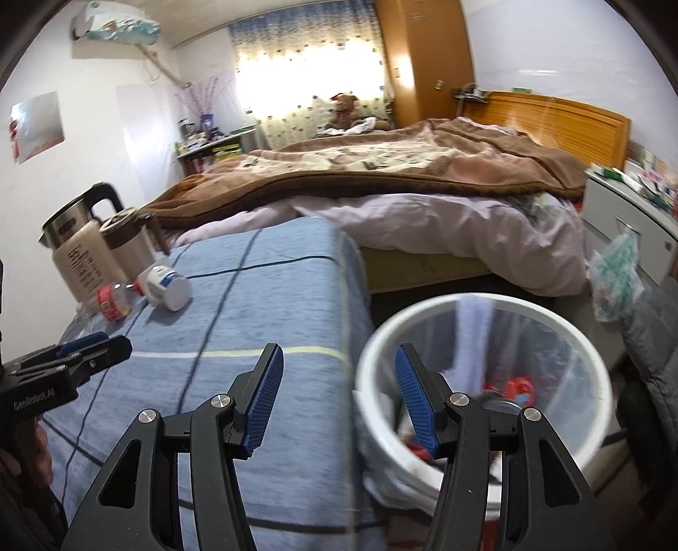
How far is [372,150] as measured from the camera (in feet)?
4.210

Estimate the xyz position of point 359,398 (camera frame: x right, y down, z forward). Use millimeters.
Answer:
(17, 84, 183)

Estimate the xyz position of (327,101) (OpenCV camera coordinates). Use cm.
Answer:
(-9.3, -184.1, 213.8)

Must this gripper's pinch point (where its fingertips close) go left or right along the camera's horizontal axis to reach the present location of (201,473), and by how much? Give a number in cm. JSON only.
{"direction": "left", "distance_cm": 3.4}

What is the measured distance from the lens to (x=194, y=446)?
5.3 centimetres

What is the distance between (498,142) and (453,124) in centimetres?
54.5

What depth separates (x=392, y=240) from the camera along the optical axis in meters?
0.578

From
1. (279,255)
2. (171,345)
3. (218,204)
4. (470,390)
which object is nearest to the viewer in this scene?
(470,390)

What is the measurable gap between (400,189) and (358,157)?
678 millimetres

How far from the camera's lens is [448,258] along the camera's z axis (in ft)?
2.044

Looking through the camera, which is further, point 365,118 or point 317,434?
point 365,118

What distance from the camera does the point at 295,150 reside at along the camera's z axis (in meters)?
1.551

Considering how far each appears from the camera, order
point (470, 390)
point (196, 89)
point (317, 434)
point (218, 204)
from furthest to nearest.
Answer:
point (196, 89) → point (218, 204) → point (470, 390) → point (317, 434)

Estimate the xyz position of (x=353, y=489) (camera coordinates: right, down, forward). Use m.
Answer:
(0.012, 0.146, 0.145)

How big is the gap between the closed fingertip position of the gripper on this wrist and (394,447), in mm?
75

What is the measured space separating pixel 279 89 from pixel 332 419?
283.1 centimetres

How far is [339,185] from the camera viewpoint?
590mm

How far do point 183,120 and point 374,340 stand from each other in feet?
9.522

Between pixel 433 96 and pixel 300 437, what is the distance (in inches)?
85.66

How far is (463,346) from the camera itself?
25.2 centimetres

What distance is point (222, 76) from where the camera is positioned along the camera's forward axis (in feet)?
5.980

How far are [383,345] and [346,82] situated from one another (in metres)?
2.724

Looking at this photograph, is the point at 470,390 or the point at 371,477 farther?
the point at 470,390

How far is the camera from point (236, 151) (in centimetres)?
203.5

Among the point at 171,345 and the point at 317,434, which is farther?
the point at 171,345

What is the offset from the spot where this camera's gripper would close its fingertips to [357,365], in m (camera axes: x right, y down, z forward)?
(0.020, 0.044, 0.125)

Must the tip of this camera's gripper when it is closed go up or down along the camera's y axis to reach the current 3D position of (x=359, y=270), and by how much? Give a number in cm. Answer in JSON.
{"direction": "up", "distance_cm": 6.6}
